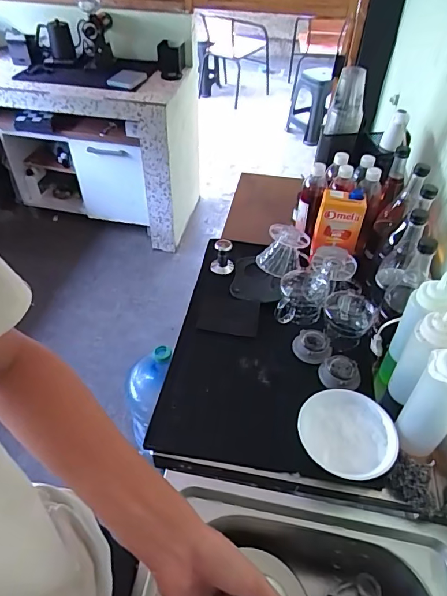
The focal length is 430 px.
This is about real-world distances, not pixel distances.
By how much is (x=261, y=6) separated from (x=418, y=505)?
2.356 m

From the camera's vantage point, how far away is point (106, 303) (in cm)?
215.3

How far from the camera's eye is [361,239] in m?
1.099

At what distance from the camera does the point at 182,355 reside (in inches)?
34.99

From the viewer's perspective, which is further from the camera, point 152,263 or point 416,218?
point 152,263

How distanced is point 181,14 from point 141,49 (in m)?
0.300

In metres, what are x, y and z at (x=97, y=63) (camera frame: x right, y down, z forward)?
(-0.687, -1.278, 2.314)

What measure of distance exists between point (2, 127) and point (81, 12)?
0.725 m

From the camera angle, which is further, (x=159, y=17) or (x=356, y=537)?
(x=159, y=17)

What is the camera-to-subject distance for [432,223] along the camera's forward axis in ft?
3.355

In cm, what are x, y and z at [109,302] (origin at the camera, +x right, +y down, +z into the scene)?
(-57.9, 2.5, 215.9)

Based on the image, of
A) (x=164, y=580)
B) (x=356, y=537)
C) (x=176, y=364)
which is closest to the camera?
(x=164, y=580)

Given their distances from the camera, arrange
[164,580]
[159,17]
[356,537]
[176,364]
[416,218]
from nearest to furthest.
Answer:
[164,580] < [356,537] < [416,218] < [176,364] < [159,17]

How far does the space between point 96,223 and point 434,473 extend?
7.631ft

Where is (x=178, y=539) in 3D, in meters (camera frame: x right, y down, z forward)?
(-0.040, 0.215, 0.378)

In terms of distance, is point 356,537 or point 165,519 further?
point 356,537

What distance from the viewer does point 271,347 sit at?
2.910 feet

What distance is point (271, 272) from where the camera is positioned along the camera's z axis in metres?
1.032

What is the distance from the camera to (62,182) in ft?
8.496

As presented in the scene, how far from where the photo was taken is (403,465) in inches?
26.63

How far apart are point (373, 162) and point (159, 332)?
1.297 m

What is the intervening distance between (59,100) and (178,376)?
1.757m

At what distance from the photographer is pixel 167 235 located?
2.406 meters
